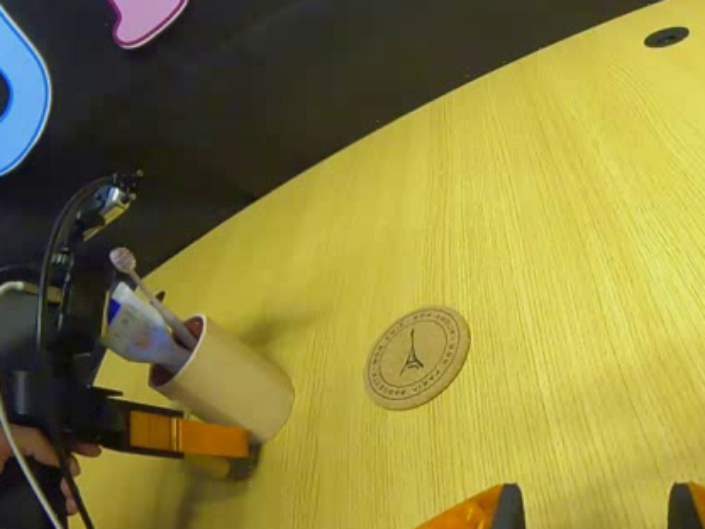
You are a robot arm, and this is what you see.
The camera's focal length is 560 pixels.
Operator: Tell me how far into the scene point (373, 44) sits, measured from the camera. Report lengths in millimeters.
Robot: 679 mm
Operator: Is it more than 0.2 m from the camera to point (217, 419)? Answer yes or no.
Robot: Yes
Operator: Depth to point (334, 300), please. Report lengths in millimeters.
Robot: 521 mm
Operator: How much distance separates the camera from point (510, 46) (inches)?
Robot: 26.6 in
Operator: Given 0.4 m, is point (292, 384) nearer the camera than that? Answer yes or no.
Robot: No
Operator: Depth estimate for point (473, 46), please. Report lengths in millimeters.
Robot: 677 mm
